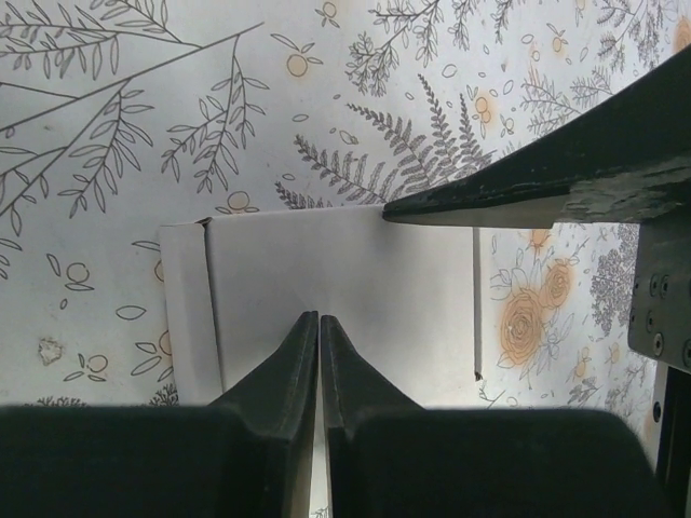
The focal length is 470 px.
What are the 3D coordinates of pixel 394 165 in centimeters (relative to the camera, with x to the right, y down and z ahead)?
(2.1, -4.1, 20.4)

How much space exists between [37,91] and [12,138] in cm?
1.5

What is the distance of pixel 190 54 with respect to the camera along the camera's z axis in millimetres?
149

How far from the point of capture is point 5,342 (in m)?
0.124

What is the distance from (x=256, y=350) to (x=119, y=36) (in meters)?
0.104

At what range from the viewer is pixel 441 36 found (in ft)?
0.707

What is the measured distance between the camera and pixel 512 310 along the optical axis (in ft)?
0.862

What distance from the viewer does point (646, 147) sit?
0.283 ft

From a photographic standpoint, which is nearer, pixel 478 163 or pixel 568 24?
pixel 478 163

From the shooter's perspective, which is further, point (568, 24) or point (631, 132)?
point (568, 24)

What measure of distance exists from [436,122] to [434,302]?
88 millimetres

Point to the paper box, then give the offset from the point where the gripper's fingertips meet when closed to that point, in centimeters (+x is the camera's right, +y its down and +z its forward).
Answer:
(342, 271), offset (0.7, -1.6, 1.0)

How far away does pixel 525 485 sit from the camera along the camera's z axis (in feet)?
0.102

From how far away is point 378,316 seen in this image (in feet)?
0.556

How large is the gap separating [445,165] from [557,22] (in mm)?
127

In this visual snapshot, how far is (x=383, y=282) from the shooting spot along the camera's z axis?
0.555 feet

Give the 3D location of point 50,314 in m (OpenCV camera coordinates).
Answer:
(-0.086, 0.016, 0.130)

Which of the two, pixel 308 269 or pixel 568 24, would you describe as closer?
pixel 308 269
